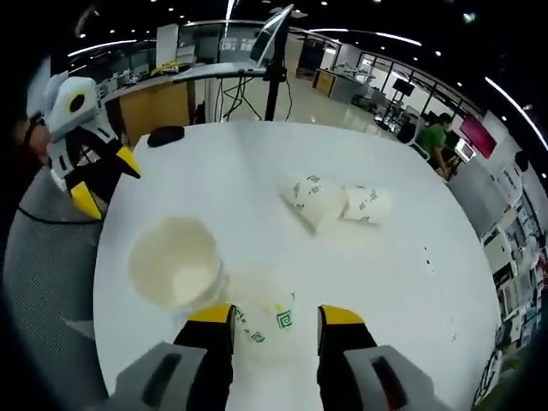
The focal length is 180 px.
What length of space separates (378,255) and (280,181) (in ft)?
0.707

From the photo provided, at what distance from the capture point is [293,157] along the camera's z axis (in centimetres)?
37.7

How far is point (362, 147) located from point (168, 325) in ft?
2.101

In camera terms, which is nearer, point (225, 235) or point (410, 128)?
point (225, 235)

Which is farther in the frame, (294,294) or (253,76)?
(253,76)

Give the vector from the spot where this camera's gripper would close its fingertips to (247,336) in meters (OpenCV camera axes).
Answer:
(-0.042, 0.076, 0.038)

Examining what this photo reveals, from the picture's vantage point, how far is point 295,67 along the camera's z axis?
161.01 inches

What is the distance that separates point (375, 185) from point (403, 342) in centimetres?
34.5

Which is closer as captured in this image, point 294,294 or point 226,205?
point 294,294

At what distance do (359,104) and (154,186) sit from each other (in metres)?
4.969

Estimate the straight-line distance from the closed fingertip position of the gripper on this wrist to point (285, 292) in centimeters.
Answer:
8.5

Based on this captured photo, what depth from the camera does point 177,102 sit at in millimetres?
1223

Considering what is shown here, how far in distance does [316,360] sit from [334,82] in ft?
15.316

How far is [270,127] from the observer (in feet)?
1.494

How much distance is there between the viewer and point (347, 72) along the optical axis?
317.3cm

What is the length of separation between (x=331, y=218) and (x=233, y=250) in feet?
0.504

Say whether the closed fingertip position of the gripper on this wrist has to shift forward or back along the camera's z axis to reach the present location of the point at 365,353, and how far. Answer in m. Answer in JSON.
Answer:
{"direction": "back", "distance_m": 0.078}

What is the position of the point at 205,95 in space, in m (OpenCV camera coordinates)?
(-0.635, -1.102, 1.246)

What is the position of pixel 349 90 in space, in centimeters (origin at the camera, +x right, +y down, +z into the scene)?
(182.2, -313.1, 330.1)

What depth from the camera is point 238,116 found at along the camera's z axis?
6.761 feet

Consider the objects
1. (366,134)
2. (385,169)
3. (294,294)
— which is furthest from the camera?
(366,134)

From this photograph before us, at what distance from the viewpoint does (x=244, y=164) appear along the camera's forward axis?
334 mm

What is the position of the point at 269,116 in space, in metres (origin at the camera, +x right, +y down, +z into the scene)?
(-0.025, -0.408, 0.637)

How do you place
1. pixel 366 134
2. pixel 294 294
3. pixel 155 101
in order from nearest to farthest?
pixel 294 294
pixel 366 134
pixel 155 101

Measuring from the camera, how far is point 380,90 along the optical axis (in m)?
3.200

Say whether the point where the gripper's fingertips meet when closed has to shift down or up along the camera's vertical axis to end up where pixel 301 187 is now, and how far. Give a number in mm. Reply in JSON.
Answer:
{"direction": "up", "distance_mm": 98}

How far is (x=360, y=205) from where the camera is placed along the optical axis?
256mm
